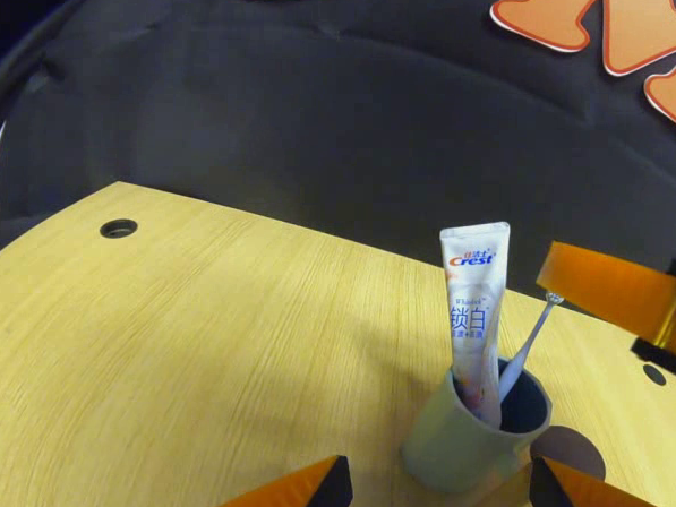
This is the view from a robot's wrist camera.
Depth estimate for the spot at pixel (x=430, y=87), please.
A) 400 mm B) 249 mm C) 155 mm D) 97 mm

A

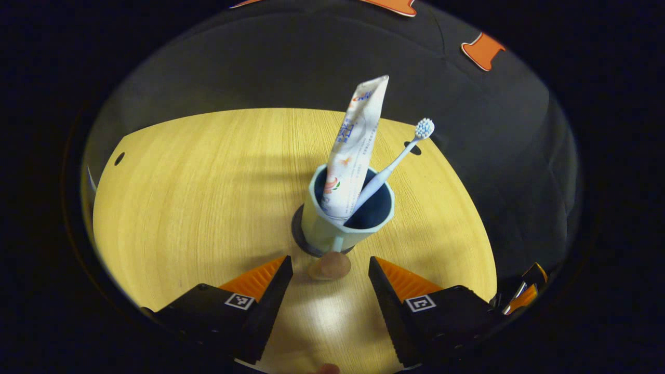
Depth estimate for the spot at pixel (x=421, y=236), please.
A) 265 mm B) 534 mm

A

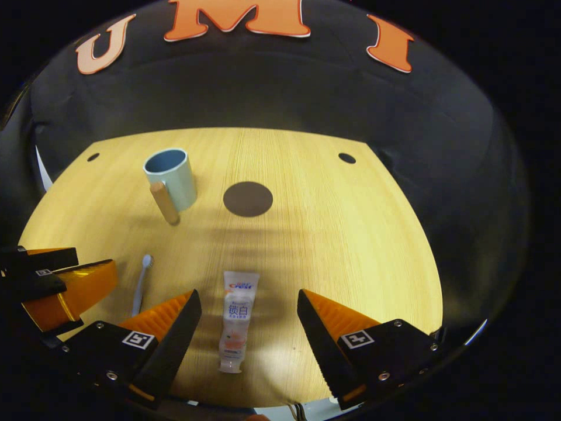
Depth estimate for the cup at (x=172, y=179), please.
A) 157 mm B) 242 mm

B

